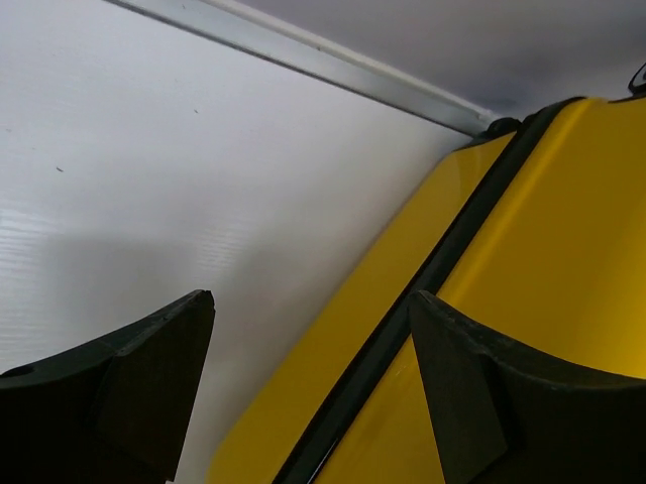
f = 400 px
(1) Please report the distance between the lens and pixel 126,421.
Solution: 8.5 centimeters
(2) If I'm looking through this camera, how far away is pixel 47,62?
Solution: 22.6 centimeters
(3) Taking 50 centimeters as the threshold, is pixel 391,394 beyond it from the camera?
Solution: no
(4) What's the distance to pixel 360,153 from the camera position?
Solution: 33.4 centimeters
